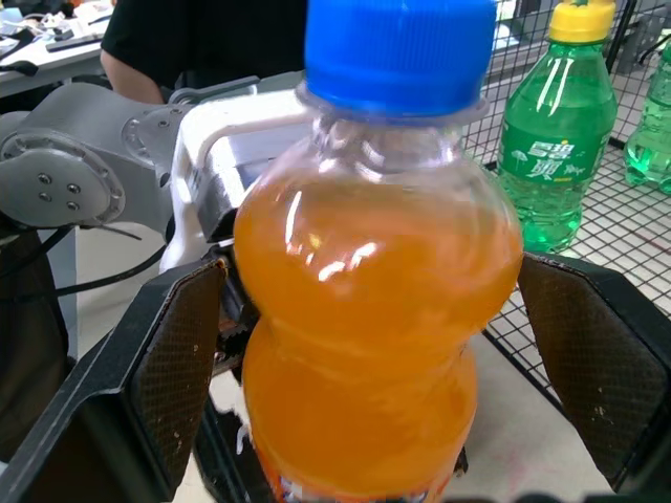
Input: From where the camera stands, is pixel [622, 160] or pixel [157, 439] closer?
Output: Pixel [157, 439].
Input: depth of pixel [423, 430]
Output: About 9.7 cm.
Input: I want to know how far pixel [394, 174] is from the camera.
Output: About 7.2 cm.
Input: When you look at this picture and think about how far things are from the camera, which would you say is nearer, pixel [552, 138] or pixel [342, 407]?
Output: Pixel [342, 407].
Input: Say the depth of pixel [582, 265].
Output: About 8.0 cm.
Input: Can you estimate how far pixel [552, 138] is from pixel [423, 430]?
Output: About 20.6 cm.
